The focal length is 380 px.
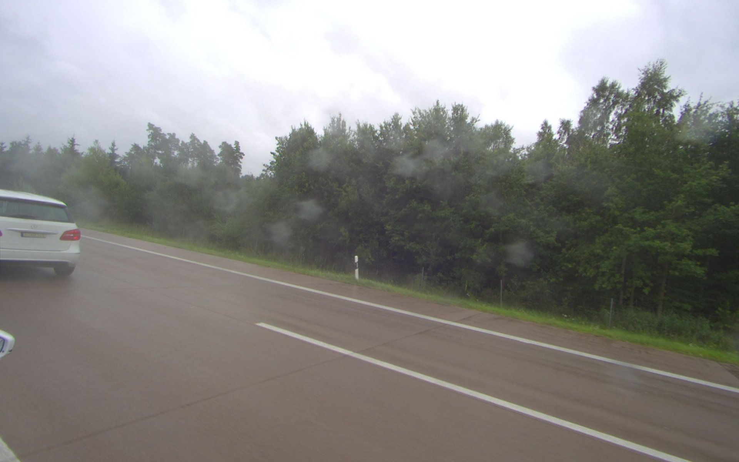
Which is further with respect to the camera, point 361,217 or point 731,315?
point 361,217

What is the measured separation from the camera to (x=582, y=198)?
2330 cm

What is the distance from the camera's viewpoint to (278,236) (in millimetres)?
37393

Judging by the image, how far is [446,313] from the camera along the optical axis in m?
9.58

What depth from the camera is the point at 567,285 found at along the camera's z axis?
2363cm

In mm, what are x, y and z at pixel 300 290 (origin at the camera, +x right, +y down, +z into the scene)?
(-1910, 1271, 10282)

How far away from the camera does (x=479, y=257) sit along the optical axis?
75.9 ft

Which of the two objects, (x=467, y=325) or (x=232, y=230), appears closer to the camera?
(x=467, y=325)

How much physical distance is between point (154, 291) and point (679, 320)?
901 inches

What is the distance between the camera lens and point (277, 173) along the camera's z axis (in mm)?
43170

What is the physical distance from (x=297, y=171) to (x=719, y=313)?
28943 mm

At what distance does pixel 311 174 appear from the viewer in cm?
3317

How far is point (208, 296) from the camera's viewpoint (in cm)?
762

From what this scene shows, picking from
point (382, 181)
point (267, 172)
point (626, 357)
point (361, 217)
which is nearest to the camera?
point (626, 357)

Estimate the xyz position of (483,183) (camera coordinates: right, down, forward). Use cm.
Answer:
(723, -362, 2444)

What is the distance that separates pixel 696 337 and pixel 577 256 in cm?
643

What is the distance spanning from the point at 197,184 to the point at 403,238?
1090 inches

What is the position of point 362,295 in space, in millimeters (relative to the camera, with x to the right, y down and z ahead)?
(-235, 1467, 10660)

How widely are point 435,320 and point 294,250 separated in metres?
28.6

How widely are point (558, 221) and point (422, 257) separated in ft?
30.0

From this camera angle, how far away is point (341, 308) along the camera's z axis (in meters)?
8.30

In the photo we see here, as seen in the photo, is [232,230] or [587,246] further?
[232,230]

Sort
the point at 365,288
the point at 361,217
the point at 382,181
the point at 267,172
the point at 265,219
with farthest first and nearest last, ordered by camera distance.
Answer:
1. the point at 267,172
2. the point at 265,219
3. the point at 382,181
4. the point at 361,217
5. the point at 365,288
